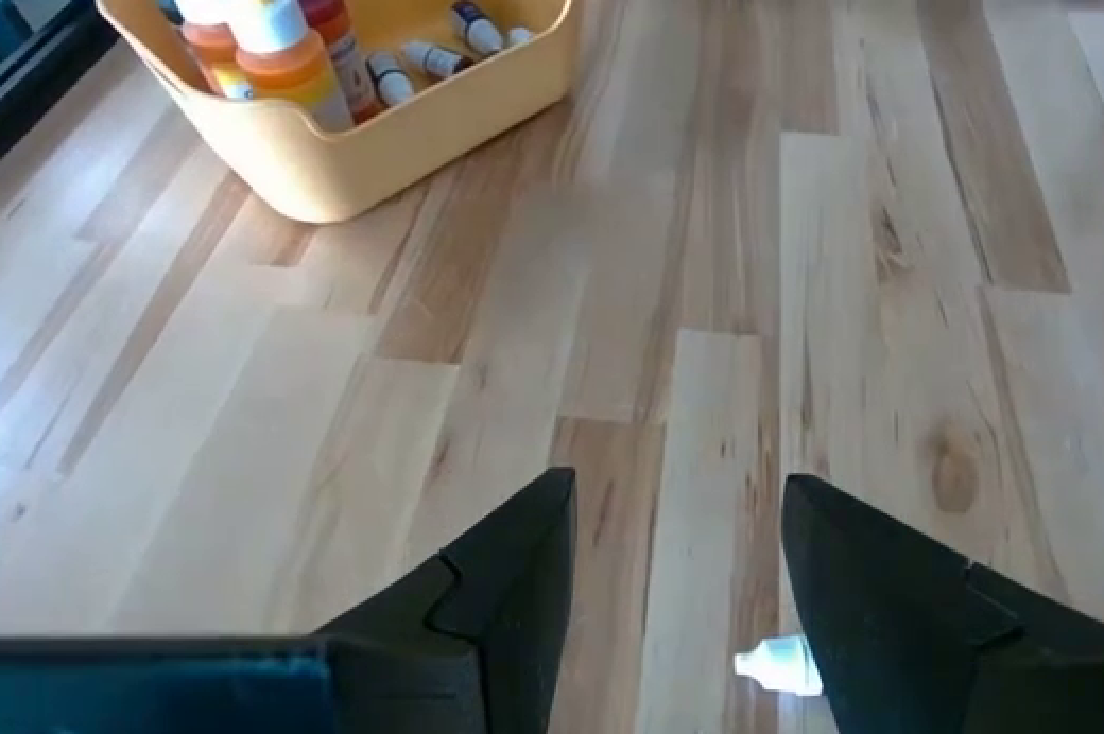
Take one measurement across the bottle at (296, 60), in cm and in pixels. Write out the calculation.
True size ~ 3.3 cm
Edge pixels: (249, 79), (325, 49)
Size in the image = sqrt((325 - 249)**2 + (79 - 49)**2) = 82 px
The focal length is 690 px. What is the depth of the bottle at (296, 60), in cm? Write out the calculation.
Distance from the camera = focal length * true size / size in the image = 690 * 3.3 / 82 = 27.8 cm
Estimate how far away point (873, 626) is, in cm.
7.6
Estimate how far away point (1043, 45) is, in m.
0.428
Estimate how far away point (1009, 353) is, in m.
0.292
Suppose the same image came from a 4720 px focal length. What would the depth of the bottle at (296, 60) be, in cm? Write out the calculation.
Distance from the camera = focal length * true size / size in the image = 4720 * 3.3 / 82 = 190.0 cm
